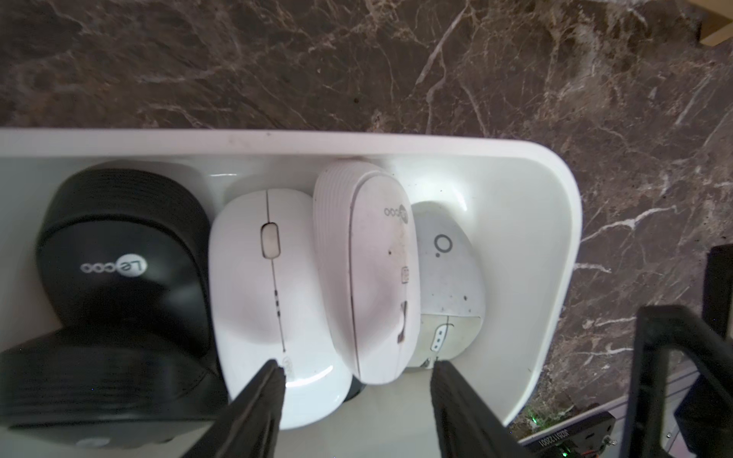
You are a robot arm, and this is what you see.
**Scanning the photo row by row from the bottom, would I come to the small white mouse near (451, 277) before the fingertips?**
no

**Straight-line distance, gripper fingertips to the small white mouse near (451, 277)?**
80 mm

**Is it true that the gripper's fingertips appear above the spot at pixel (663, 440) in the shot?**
yes

